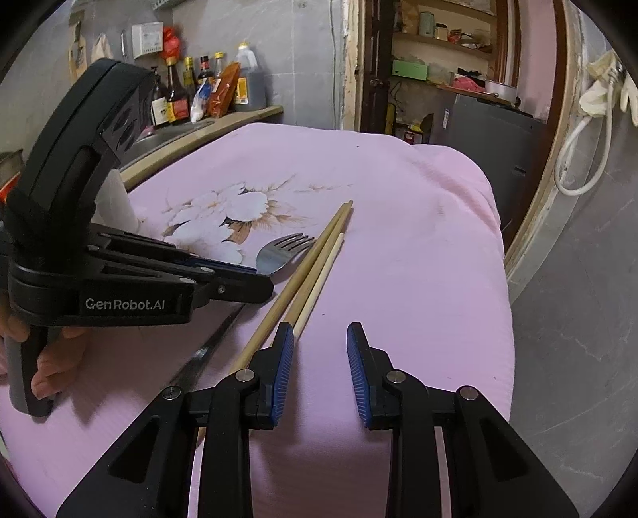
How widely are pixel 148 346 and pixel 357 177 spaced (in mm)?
269

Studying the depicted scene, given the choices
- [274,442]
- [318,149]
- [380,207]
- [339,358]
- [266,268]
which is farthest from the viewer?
[318,149]

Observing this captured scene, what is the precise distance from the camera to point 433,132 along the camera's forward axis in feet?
3.82

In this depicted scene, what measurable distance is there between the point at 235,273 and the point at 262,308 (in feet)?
0.10

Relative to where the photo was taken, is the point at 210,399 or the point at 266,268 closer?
the point at 210,399

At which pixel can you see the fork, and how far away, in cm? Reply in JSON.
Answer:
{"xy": [279, 253], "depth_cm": 17.8}

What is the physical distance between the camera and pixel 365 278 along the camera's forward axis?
16.9 centimetres

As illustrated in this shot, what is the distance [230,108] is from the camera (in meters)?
0.66

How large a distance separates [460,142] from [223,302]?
1.13 m

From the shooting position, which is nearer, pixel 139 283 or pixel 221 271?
pixel 139 283

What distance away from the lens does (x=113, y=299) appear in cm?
6.5

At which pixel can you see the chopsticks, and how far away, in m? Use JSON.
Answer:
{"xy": [315, 262], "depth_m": 0.178}

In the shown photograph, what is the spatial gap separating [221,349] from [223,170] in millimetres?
261

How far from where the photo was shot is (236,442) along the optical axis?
5.0 centimetres

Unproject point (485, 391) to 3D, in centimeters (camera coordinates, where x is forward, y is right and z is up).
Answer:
(10.3, 9.8, -7.3)

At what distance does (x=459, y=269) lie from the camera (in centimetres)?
16.8

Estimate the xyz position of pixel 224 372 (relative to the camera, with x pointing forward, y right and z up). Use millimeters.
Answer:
(120, -51, -59)

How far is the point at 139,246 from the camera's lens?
0.12 meters

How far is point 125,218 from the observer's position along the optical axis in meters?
0.16
